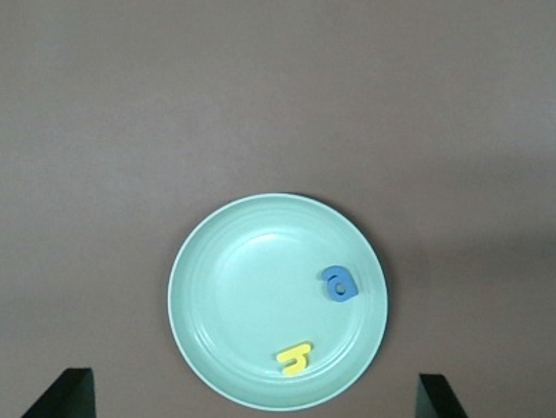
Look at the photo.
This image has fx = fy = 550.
**Question:** What's the range from the camera to pixel (x=460, y=117)?
**Answer:** 49.2 centimeters

**Question:** What's the range from the camera to pixel (x=322, y=36)?
**Answer:** 50.0 centimeters

**Question:** What's the range from the camera to pixel (x=168, y=67)?
**Answer:** 51.7 centimeters

**Question:** What's the range from the camera to pixel (x=488, y=64)?
**Answer:** 48.6 centimeters

**Question:** What's the range from the camera to pixel (x=236, y=270)?
**Answer:** 52.1 centimeters

**Question:** What's the range from the camera to pixel (x=510, y=2)?
**Answer:** 48.0 centimeters

**Question:** I want to know how far pixel (x=50, y=65) is from the camera.
**Answer:** 53.0 centimeters

